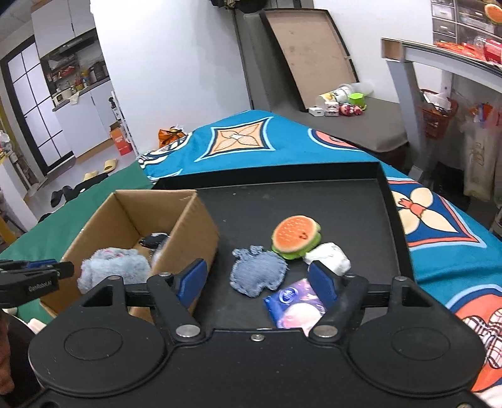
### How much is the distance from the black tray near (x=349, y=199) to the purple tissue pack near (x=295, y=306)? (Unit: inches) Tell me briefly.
approx 7.7 inches

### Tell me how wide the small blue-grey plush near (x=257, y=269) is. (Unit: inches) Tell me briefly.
About 2.5 inches across.

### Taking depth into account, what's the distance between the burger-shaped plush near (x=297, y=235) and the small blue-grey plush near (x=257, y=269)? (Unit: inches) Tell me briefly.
Close to 2.4 inches.

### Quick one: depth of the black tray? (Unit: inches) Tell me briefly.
It's roughly 13.4 inches from the lens.

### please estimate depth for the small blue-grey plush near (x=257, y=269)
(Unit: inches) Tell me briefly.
It's roughly 10.4 inches from the lens.

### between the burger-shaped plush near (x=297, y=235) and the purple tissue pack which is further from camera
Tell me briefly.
The burger-shaped plush is more distant.

